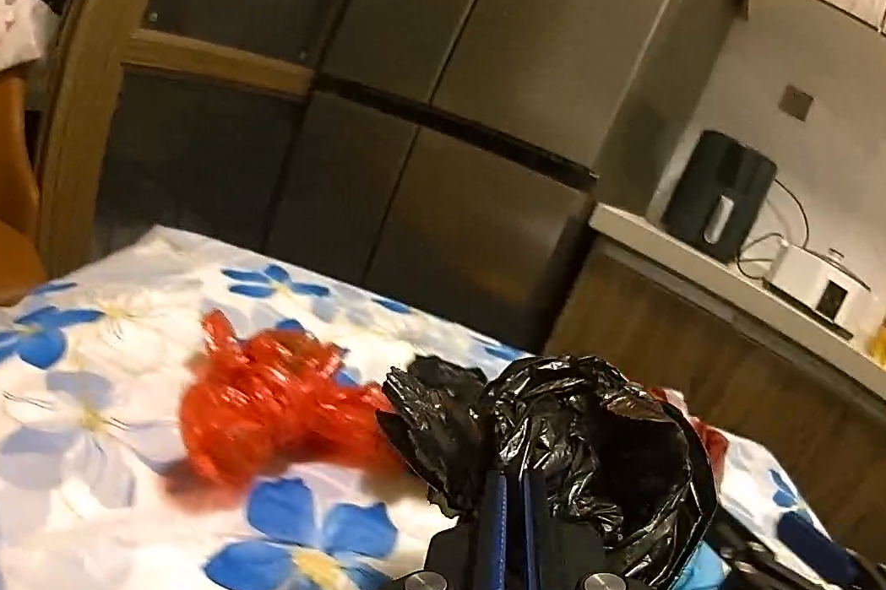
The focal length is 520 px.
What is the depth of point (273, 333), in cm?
23.6
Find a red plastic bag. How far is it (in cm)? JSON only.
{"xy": [266, 403], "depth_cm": 20.9}
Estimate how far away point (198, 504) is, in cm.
18.8
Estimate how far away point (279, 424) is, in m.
0.213
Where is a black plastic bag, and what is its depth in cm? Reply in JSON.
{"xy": [622, 464], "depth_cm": 14.5}
